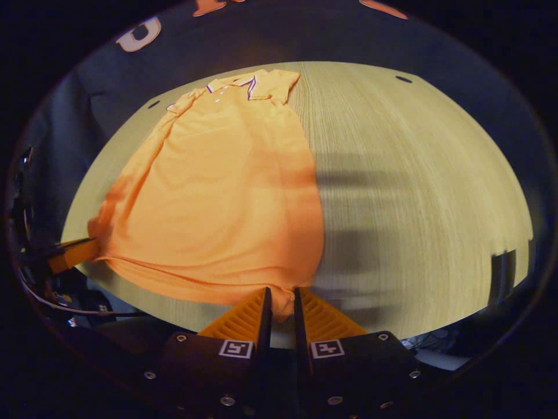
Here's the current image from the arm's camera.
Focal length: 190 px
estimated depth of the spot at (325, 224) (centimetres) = 16
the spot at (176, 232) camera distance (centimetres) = 17
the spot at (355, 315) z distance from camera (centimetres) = 12
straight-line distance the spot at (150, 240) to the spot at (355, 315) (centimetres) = 22
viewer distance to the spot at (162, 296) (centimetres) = 15
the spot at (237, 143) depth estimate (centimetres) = 22
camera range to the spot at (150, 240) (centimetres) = 17
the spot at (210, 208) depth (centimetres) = 18
